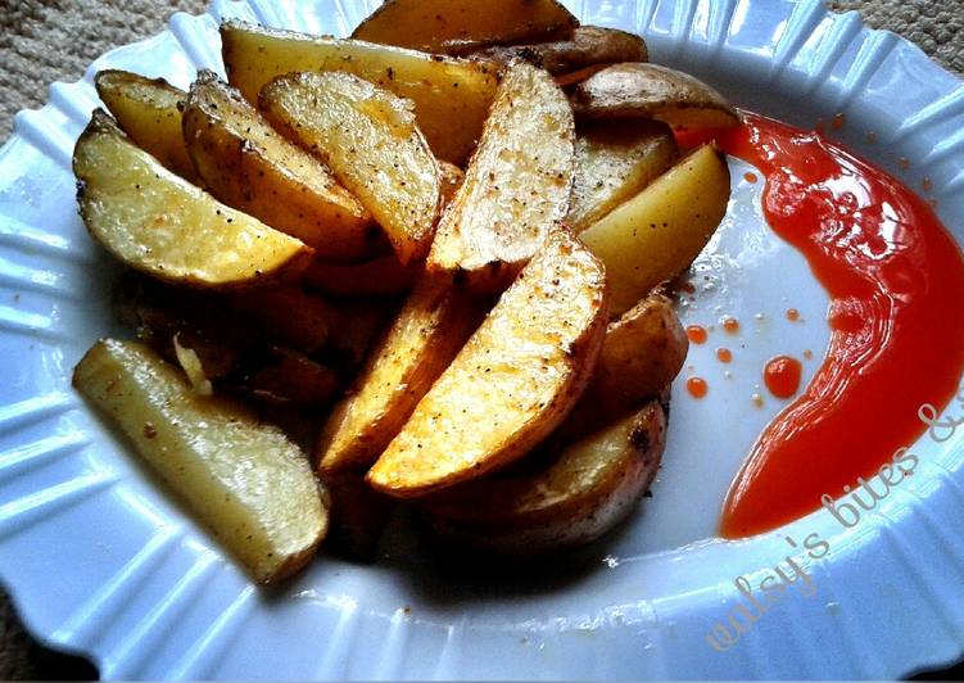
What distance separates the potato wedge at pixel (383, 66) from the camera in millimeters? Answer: 399mm
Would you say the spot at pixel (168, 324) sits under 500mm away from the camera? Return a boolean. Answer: true
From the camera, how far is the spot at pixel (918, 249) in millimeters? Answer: 426mm
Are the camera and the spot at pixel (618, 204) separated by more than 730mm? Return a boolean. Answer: false
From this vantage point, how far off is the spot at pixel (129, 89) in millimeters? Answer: 398mm
